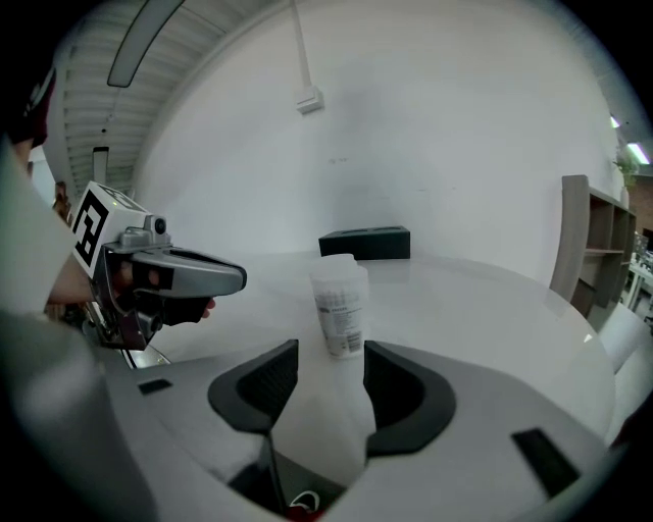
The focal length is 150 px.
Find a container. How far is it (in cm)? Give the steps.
Pixel: (339, 305)
Opposite edges: (317, 311), (367, 301)
Size in the image = sqrt((367 - 317)^2 + (311 - 301)^2) = 51 px
Actual size: about 3.8 cm
Depth = focal length * actual size / size in the image = 150 * 3.8 / 51 = 11.2 cm
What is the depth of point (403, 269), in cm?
30.6
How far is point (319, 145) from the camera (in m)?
0.459
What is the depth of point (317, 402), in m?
0.094
